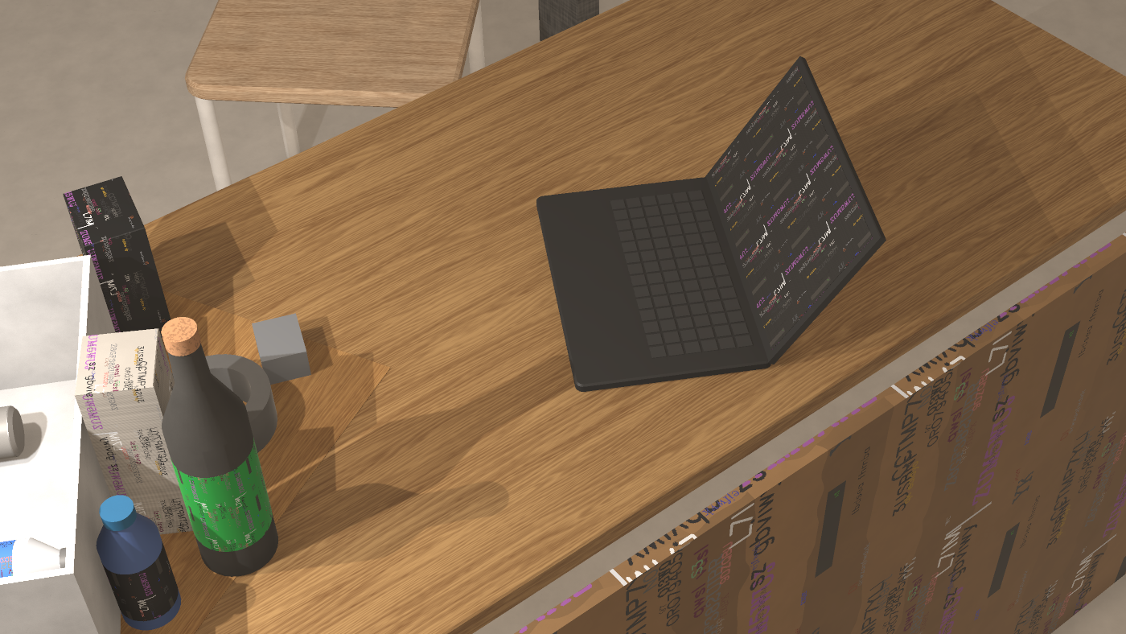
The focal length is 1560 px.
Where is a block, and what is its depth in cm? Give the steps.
Pixel: (281, 348)
Edge pixels: (274, 318), (289, 379)
Apparent size = √((289 − 274)² + (379 − 318)²) = 63 px
Real size ≈ 7.0 cm
Distance = focal length × real size / apparent size = 1560 × 7.0 / 63 = 173.3 cm
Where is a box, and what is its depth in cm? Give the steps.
Pixel: (119, 254)
Edge pixels: (96, 270), (151, 252)
Apparent size = √((151 − 96)² + (270 − 252)²) = 58 px
Real size ≈ 5.9 cm
Distance = focal length × real size / apparent size = 1560 × 5.9 / 58 = 158.7 cm
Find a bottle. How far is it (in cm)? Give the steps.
Pixel: (215, 460)
Edge pixels: (170, 456), (253, 435)
Apparent size = √((253 − 170)² + (456 − 435)²) = 86 px
Real size ≈ 7.4 cm
Distance = focal length × real size / apparent size = 1560 × 7.4 / 86 = 134.2 cm
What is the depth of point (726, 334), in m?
1.701
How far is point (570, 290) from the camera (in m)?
1.757
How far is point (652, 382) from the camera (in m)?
1.666
